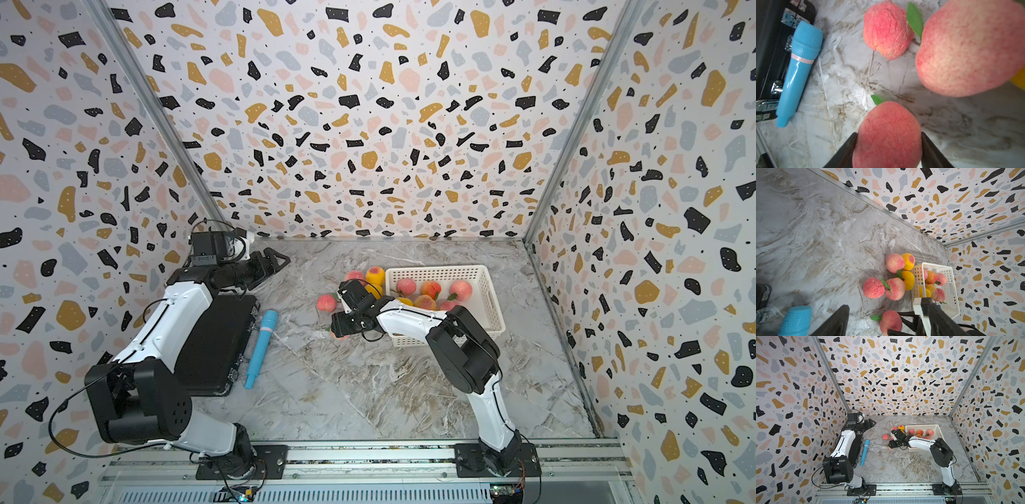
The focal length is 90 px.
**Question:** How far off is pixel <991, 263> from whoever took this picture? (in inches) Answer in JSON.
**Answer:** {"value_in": 25.2}

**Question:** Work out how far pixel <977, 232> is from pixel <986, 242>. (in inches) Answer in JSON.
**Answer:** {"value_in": 3.2}

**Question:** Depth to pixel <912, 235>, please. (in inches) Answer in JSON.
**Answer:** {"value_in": 21.0}

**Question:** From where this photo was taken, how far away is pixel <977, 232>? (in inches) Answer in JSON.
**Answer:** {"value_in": 26.8}

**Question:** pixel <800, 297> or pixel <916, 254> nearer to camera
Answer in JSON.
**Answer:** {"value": "pixel <800, 297>"}

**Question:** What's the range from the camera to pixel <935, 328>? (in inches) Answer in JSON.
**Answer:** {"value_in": 3.2}

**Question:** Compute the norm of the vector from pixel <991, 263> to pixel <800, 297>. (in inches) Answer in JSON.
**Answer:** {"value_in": 39.1}

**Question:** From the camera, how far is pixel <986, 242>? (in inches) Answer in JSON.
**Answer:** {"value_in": 26.5}

